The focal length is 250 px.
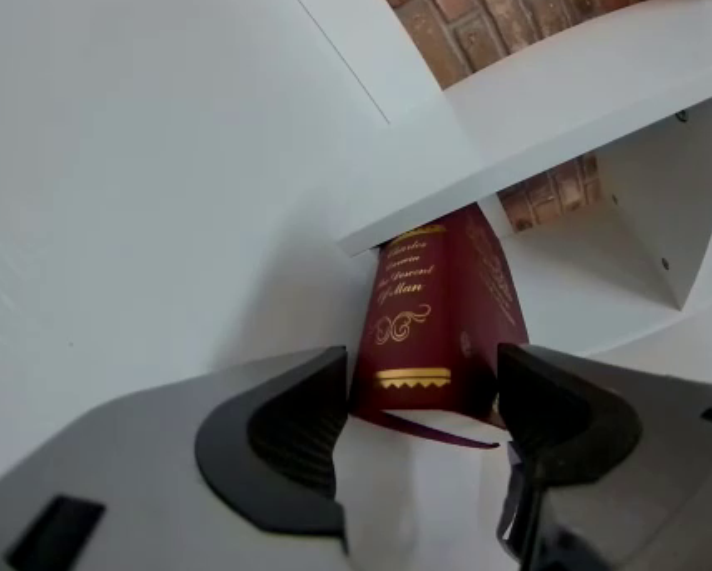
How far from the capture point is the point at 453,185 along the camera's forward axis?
0.312ft

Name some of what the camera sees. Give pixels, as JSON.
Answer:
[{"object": "thin ribbon", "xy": [435, 435]}]

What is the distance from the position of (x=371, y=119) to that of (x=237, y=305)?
9.00 inches

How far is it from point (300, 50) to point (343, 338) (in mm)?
226

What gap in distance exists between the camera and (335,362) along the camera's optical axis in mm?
88

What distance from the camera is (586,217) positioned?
0.828 ft

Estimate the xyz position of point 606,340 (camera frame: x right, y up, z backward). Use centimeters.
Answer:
(25.3, -7.5, -18.5)

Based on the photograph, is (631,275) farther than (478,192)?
Yes

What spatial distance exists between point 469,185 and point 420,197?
24 mm

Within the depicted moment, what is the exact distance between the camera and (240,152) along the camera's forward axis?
0.11 m

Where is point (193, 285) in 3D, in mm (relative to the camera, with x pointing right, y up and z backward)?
(-59, -2, -90)

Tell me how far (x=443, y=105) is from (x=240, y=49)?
168mm

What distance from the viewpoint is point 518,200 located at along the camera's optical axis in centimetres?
36.7

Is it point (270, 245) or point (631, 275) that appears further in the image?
point (631, 275)

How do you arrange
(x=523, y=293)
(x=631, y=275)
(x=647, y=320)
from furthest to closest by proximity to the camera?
(x=523, y=293)
(x=631, y=275)
(x=647, y=320)

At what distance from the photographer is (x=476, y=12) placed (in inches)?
6.54

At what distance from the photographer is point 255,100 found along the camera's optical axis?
12.2 cm

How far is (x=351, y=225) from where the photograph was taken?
0.14 m
